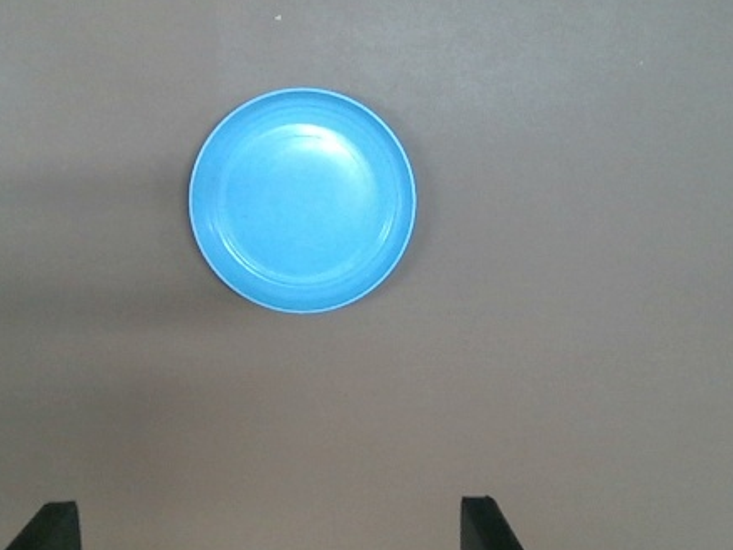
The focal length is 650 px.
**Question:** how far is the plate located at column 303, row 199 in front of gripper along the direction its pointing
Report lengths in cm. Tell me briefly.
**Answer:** Around 42.4 cm forward.

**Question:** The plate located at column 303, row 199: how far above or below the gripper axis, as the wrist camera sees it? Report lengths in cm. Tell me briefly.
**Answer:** 7.7 cm up.

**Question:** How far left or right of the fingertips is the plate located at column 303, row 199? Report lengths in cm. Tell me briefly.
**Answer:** That's 0.6 cm right.

